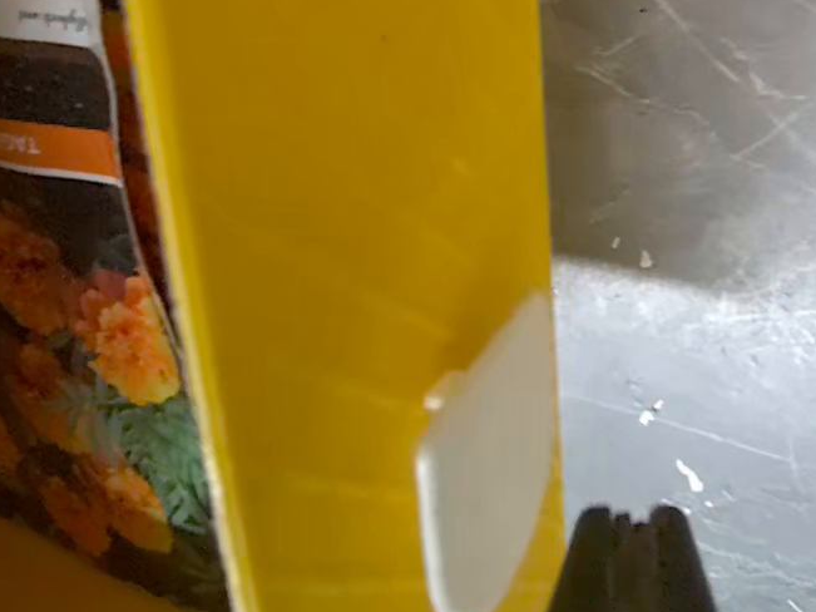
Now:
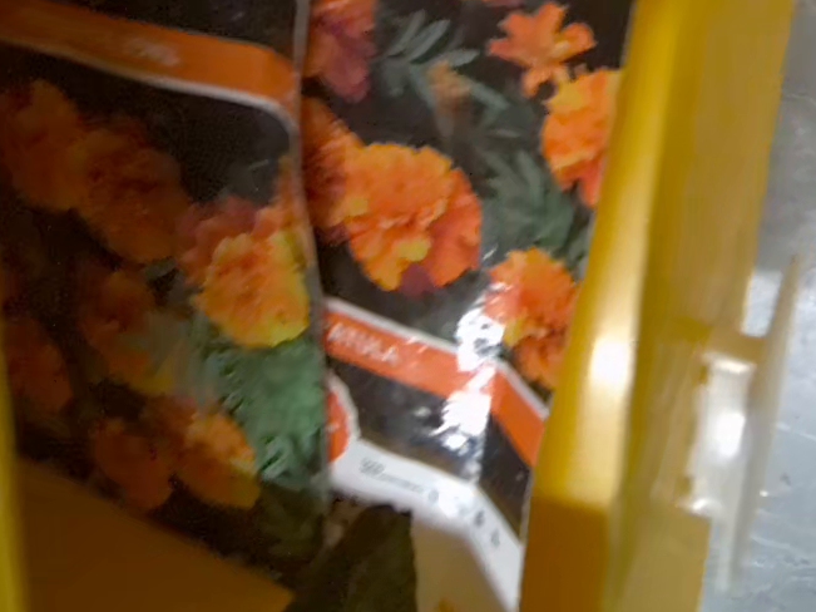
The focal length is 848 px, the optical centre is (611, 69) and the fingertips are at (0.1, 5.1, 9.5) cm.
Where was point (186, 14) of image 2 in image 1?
[37, 107]
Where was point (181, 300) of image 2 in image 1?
[82, 365]
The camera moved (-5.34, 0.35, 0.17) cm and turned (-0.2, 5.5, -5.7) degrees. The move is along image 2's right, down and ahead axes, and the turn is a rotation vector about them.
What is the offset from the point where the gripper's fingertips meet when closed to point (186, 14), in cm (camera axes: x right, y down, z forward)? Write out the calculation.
Match in image 1: (37, 107)
Lens distortion: small
With the camera's turn undone = (37, 107) rotated by (0.2, -5.5, 5.7) degrees = (-91, 41)
Parallax in x = -91 - 186 = -277 px
Pixels from centre = -91 - 611 = -702 px
Depth = (focal length × move right - pixels from centre × move ahead) / parallax = (848 × (-5.34) - (-702) × 0.17) / (-277) = (-4528.32 - (-119.34)) / (-277) = -4408.98 / (-277) = 15.9 cm
Right of the camera = (x - centre x) × depth / focal length = (186 - 611) × 15.9 / 848 = -8.0 cm
Down from the camera = (y - centre y) × depth / focal length = (14 - 69) × 15.9 / 848 = -1.0 cm
Offset = (right, down, depth) - fingertips = (-8.0, -1.0, 15.9) - (0.1, 5.1, 9.5) = (-8.1, -6.1, 6.4) cm
Between the fingers? no
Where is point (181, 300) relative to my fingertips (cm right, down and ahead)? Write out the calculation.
Match in image 1: (82, 365)
Lens distortion: small
With the camera's turn undone = (82, 365) rotated by (0.2, -5.5, 5.7) degrees = (-67, 320)
Parallax in x = -67 - 181 = -248 px
Pixels from centre = -67 - 611 = -678 px
Depth = (focal length × move right - pixels from centre × move ahead) / parallax = (848 × (-5.34) - (-678) × 0.17) / (-248) = (-4528.32 - (-115.26)) / (-248) = -4413.06 / (-248) = 17.8 cm
Right of the camera ≈ -9.1 cm
Down from the camera ≈ 4.5 cm
Offset = (right, down, depth) - fingertips = (-9.1, 4.5, 17.8) - (0.1, 5.1, 9.5) = (-9.2, -0.6, 8.3) cm
Between the fingers? no
